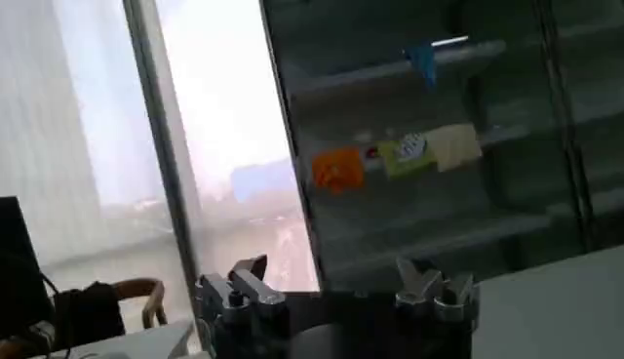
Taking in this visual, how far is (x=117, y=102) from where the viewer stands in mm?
1745

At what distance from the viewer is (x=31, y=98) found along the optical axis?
5.653 ft

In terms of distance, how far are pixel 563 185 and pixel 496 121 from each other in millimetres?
400

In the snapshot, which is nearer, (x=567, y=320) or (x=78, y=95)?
(x=567, y=320)

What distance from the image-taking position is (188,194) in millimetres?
1757

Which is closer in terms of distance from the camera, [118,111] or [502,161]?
[502,161]

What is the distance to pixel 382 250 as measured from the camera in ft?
4.166

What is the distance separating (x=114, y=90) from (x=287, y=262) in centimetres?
133.4

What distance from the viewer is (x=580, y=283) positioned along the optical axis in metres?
0.584

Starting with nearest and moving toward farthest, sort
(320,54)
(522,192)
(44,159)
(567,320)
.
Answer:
(567,320) → (522,192) → (320,54) → (44,159)

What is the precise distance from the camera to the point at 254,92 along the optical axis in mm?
1738

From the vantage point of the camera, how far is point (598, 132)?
148.1 cm

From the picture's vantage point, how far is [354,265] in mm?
1171

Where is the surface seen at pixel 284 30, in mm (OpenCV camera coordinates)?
(-136, -717, 1506)

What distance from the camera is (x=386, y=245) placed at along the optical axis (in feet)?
4.322

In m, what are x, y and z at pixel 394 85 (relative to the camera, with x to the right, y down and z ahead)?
(0.351, -0.424, 1.386)

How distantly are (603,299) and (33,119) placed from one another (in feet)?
7.811

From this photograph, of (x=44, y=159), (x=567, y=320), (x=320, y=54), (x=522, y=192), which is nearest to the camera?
(x=567, y=320)

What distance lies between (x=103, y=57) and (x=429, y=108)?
5.762ft

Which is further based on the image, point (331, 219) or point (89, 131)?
point (89, 131)

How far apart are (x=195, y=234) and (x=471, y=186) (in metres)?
1.468

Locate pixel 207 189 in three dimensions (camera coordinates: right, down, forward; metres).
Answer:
(-0.579, 0.034, 1.757)

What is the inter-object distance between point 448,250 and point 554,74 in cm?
72.2
